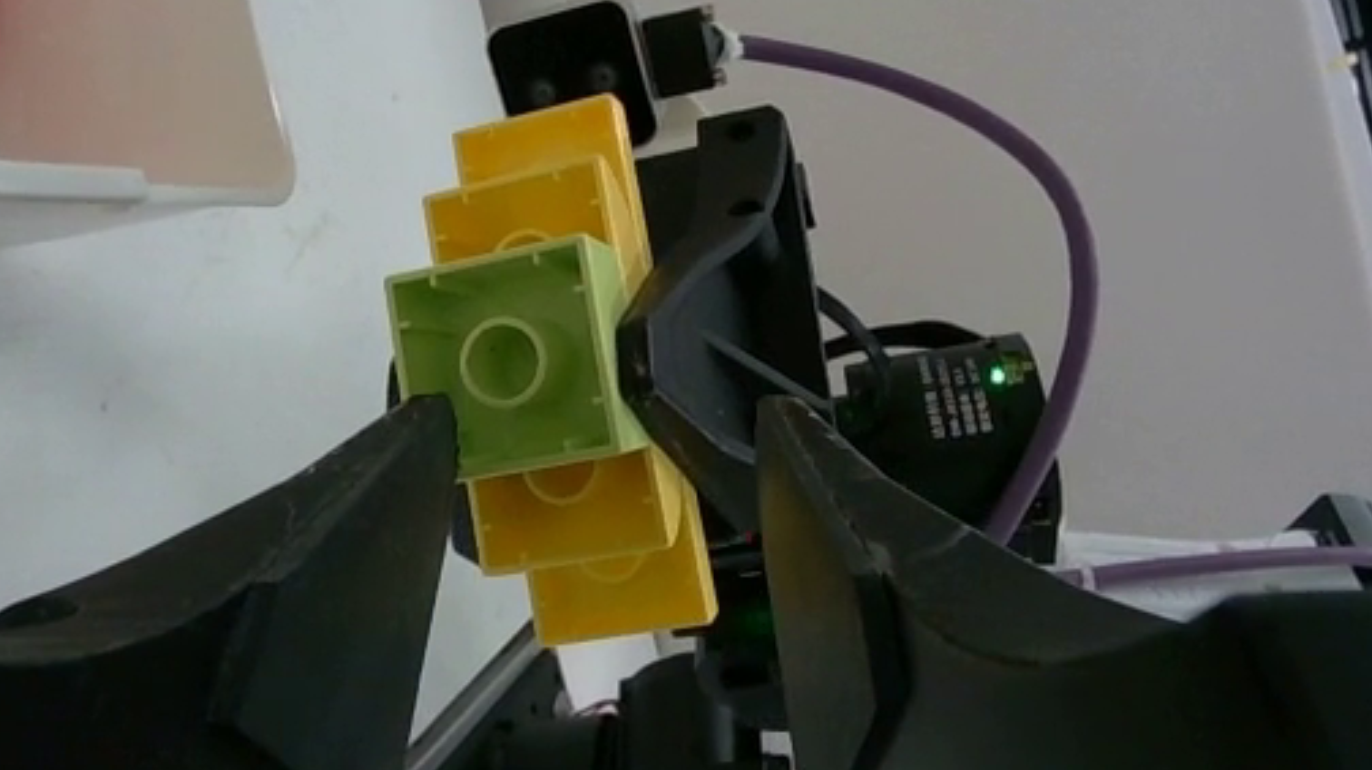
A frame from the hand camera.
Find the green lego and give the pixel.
(510,355)
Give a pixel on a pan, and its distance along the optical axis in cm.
No pan visible
